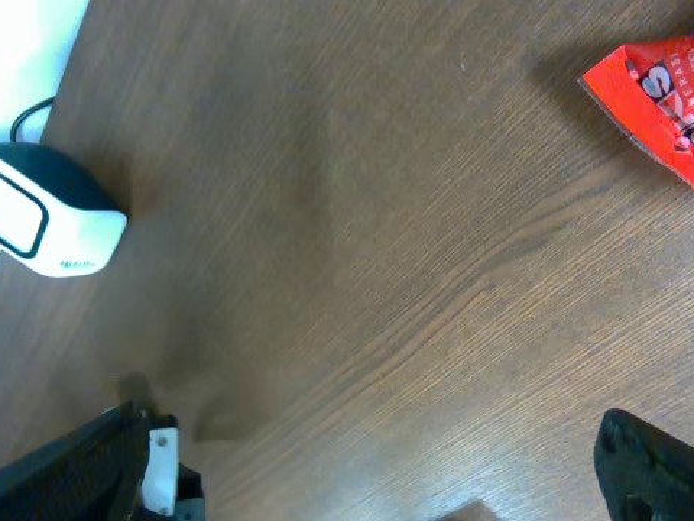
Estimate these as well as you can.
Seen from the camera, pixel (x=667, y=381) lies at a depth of 27.4 cm.
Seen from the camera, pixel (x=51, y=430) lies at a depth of 63.6 cm.
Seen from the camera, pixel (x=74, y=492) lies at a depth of 7.5 cm.
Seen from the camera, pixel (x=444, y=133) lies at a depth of 30.5 cm.
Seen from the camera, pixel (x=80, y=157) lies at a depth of 48.3 cm.
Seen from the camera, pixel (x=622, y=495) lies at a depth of 8.3 cm.
